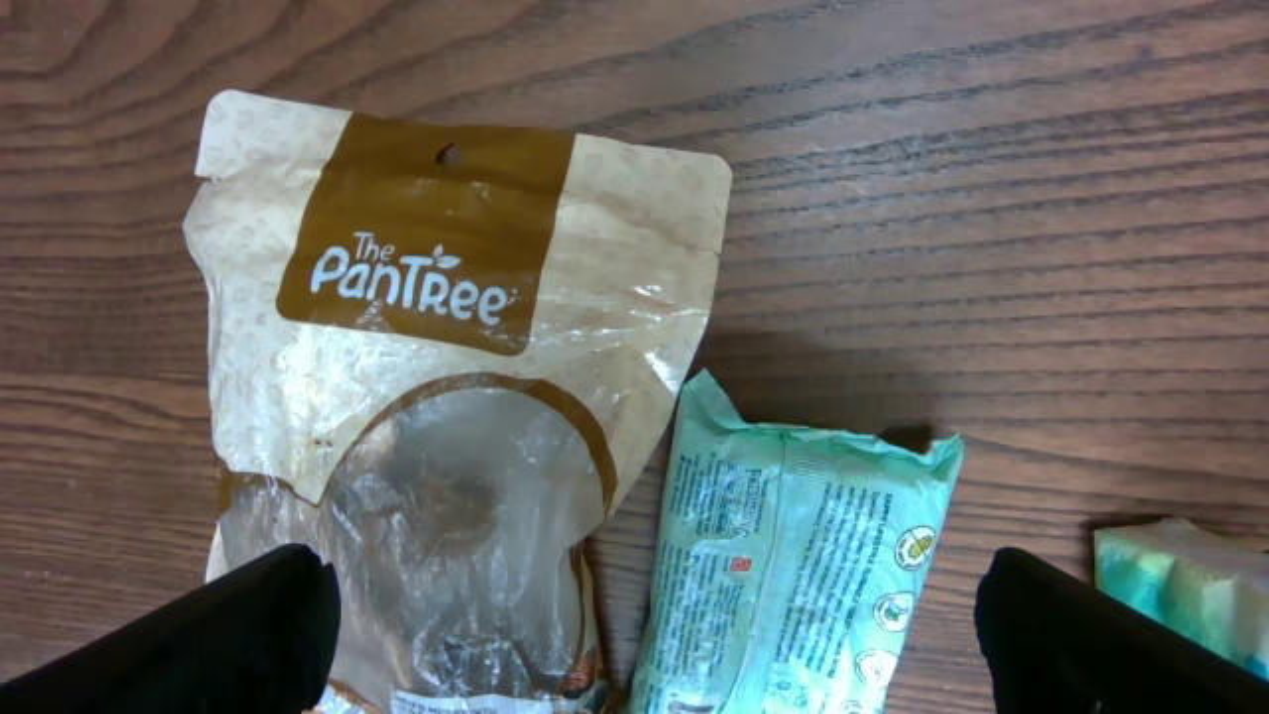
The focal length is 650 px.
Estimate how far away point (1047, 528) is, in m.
0.19
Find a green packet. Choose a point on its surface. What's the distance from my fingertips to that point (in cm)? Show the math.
Where the fingertips would meet: at (630, 586), depth ≈ 9.5 cm
Green packet: at (804, 508), depth ≈ 16.7 cm
Forward = object depth − fingertip depth = 16.7 − 9.5 = 7.2 cm
Right of the fingertips ≈ 4.4 cm
Down from the fingertips ≈ 0.5 cm
Straight-line distance = √(forward² + right² + down²) = √(7.2² + 4.4² + 0.5²) = 8.5 cm
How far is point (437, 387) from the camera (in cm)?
17.1
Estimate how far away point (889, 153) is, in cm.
17.3
